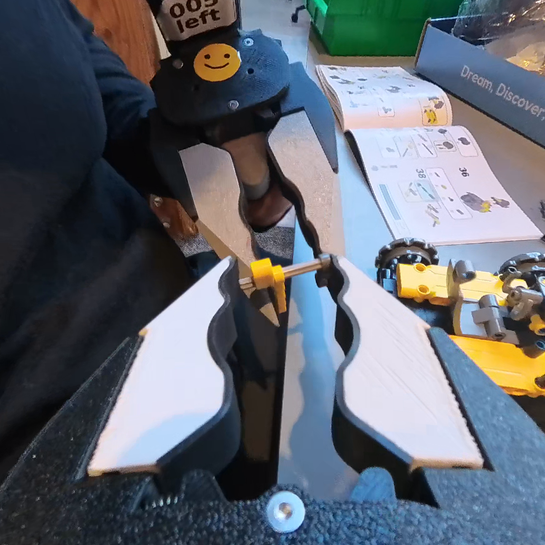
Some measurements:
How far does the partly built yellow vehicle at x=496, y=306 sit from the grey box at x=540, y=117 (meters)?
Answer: 0.321 metres
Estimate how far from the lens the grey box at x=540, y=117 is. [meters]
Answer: 0.364 metres
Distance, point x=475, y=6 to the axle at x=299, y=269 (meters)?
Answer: 0.495 metres
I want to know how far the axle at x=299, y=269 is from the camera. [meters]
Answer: 0.142 metres
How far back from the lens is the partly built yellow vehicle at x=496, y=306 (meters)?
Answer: 0.167 metres
